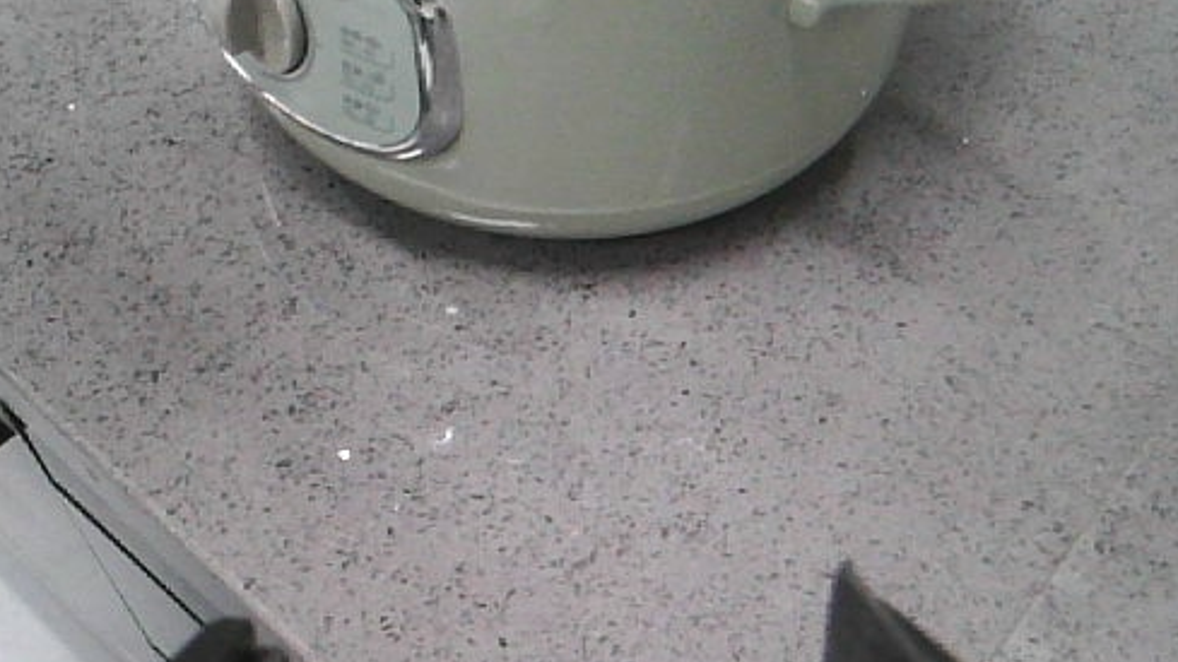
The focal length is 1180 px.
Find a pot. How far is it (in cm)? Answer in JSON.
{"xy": [502, 51], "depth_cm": 31.8}
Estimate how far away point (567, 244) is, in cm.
40.6
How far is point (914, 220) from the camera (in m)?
0.418
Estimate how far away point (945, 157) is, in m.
0.437
